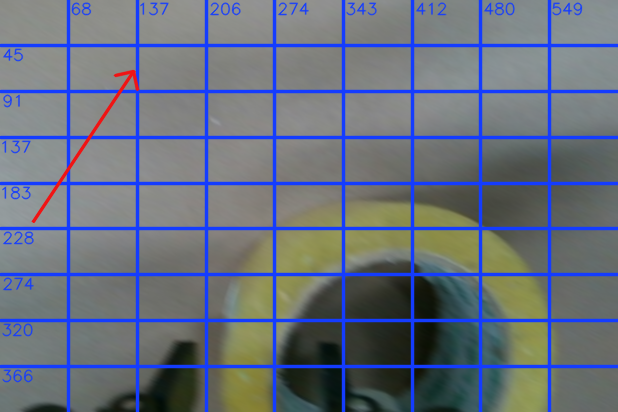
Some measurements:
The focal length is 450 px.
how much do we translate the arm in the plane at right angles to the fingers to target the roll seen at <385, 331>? The move is 54 mm to the right and 9 mm up.
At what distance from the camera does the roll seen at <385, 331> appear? It's roughly 194 mm from the lens.
